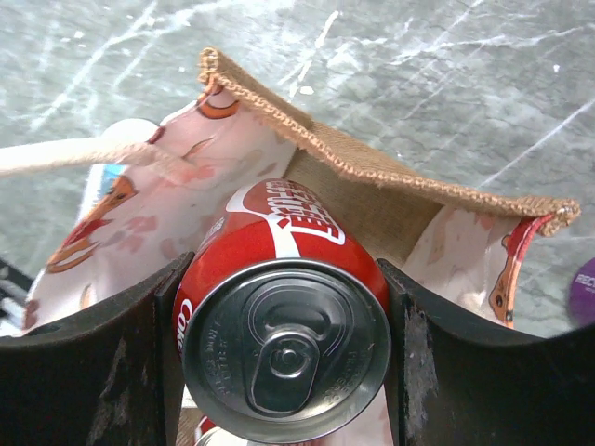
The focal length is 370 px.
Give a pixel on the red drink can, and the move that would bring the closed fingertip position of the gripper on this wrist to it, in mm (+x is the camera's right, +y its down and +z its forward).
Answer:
(270, 251), offset (-6, -8, -50)

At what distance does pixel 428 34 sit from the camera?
10.54 inches

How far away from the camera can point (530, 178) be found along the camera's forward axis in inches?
10.23

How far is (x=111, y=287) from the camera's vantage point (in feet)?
0.630

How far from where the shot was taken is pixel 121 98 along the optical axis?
305mm

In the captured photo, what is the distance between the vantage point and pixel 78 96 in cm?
31.1

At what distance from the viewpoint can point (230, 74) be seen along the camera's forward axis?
143mm

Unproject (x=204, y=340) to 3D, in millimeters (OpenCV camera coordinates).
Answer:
(-27, 32, 97)

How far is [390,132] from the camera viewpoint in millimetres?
273

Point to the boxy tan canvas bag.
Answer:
(418, 180)

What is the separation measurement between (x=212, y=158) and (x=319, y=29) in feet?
0.536

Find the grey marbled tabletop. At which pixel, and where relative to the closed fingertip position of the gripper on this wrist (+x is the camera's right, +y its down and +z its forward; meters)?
(418,64), offset (0.088, -0.132, 0.120)

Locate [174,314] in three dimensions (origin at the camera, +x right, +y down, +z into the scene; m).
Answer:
(-0.039, 0.028, 0.108)

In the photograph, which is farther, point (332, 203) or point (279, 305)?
point (332, 203)

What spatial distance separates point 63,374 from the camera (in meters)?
0.066

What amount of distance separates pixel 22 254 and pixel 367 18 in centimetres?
35.5

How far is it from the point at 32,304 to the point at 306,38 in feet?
0.812

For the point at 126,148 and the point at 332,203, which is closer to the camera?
the point at 126,148

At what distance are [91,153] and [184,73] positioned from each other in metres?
0.197
